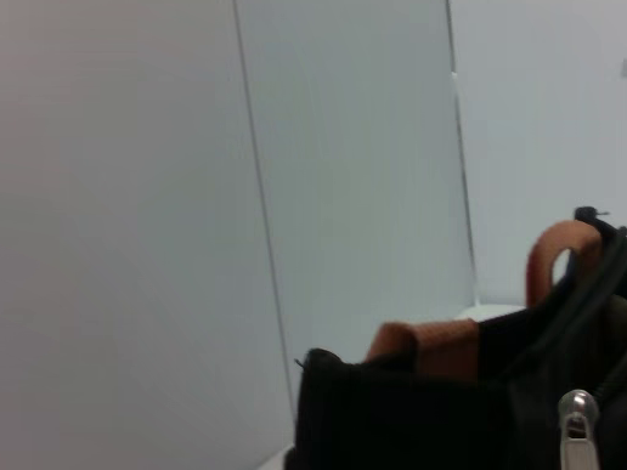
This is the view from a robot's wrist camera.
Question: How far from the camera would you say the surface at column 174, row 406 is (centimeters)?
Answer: The surface at column 174, row 406 lies at roughly 51.5 centimeters from the camera.

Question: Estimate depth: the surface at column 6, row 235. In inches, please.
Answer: The depth of the surface at column 6, row 235 is 15.9 inches.

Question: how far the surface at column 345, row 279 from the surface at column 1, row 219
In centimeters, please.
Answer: Going straight from the surface at column 345, row 279 to the surface at column 1, row 219 covers 35.5 centimeters.

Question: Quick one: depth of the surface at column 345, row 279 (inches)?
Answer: Measured from the camera, the surface at column 345, row 279 is 27.2 inches away.

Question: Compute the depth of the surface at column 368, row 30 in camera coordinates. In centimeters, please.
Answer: The camera is separated from the surface at column 368, row 30 by 71.4 centimeters.

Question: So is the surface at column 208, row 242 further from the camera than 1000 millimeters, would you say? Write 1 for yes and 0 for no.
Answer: 0

